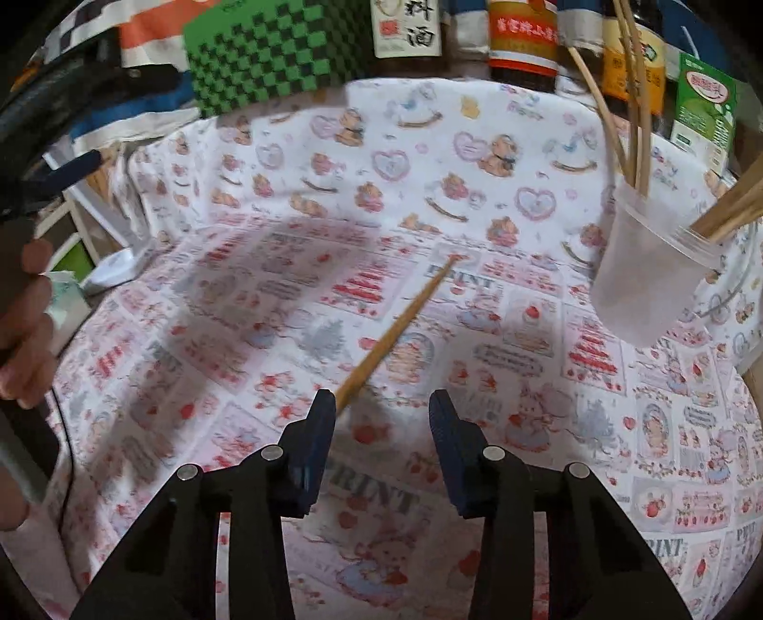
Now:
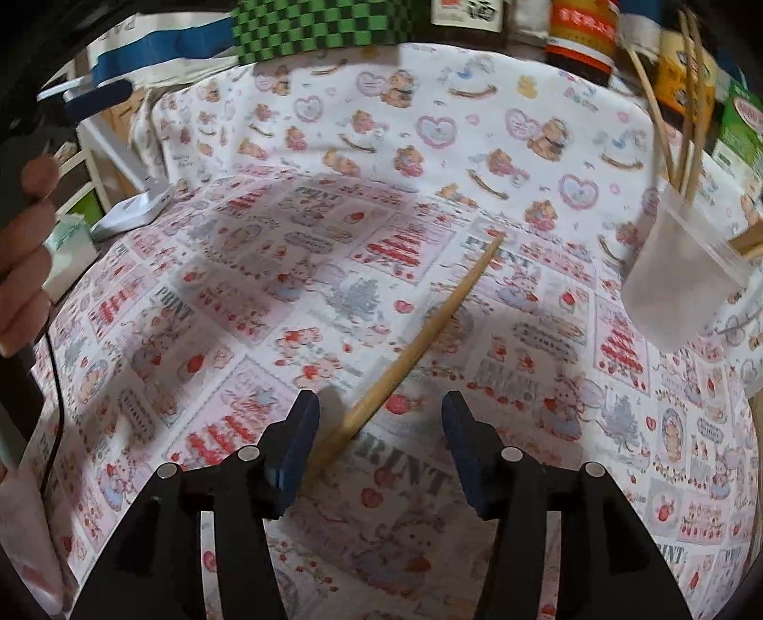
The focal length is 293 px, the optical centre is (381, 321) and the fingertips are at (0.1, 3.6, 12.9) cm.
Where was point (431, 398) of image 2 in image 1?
[396, 426]
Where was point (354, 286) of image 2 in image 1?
[321, 329]
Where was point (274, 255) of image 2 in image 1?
[249, 305]
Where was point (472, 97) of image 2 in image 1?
[419, 127]
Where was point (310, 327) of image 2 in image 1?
[284, 371]
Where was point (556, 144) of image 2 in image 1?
[506, 159]
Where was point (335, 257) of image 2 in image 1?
[304, 302]
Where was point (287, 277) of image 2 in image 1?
[261, 326]
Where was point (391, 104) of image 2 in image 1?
[345, 143]
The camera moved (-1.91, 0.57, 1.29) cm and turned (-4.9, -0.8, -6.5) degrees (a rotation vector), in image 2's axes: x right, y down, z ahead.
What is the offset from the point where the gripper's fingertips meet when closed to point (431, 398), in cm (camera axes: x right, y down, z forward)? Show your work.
In image 1: (396, 426)
Lens distortion: small
Without the rotation = (396, 426) rotated by (4.9, 0.8, 6.5) degrees = (389, 400)
Shift in x = 389 − 431 = -42 px
Pixels from centre = 389 − 381 = 8 px
Depth = (focal length × move right − pixels from centre × move ahead) ÷ shift = (293 × (-1.91) − 8 × 1.29) ÷ (-42) = (-559.63 − 10.32) ÷ (-42) = -569.95 ÷ (-42) = 13.6 cm
Right of the camera = (x − centre x) × depth ÷ focal length = (431 − 381) × 13.6 ÷ 293 = 2.3 cm
Down from the camera = (y − centre y) × depth ÷ focal length = (398 − 321) × 13.6 ÷ 293 = 3.6 cm
From the fingertips = (right, down, depth) − fingertips = (2.3, 3.6, 13.6) − (0.1, 3.6, 12.9) = (2.2, 0.0, 0.7) cm
Between the fingers? maybe
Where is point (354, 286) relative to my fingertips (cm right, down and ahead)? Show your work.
In image 1: (321, 329)
Lens distortion: small
Without the rotation = (321, 329) rotated by (4.9, 0.8, 6.5) degrees = (326, 297)
Shift in x = 326 − 354 = -28 px
Pixels from centre = 326 − 381 = -55 px
Depth = (focal length × move right − pixels from centre × move ahead) ÷ shift = (293 × (-1.91) − (-55) × 1.29) ÷ (-28) = (-559.63 − (-70.95)) ÷ (-28) = -488.68 ÷ (-28) = 17.5 cm
Right of the camera = (x − centre x) × depth ÷ focal length = (354 − 381) × 17.5 ÷ 293 = -1.6 cm
Down from the camera = (y − centre y) × depth ÷ focal length = (286 − 321) × 17.5 ÷ 293 = -2.1 cm
From the fingertips = (right, down, depth) − fingertips = (-1.6, -2.1, 17.5) − (0.1, 3.6, 12.9) = (-1.7, -5.7, 4.6) cm
Between the fingers? no
